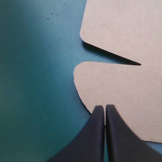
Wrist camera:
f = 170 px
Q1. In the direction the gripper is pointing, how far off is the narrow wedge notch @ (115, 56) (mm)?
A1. Approximately 146 mm.

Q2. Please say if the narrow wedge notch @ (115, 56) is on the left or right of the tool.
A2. Right.

